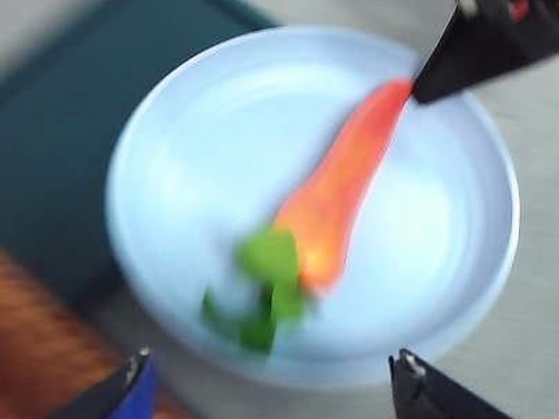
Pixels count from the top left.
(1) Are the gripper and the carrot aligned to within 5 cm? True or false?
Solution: True.
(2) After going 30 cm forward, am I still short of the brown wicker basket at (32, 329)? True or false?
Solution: False.
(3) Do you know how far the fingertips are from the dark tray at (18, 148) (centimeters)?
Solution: 33.6 cm.
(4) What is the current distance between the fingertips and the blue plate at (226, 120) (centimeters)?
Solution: 27.4 cm.
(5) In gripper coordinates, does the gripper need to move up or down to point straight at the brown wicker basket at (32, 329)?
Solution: Down.
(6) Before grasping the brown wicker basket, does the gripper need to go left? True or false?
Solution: True.
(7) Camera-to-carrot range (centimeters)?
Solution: 33.6 cm.
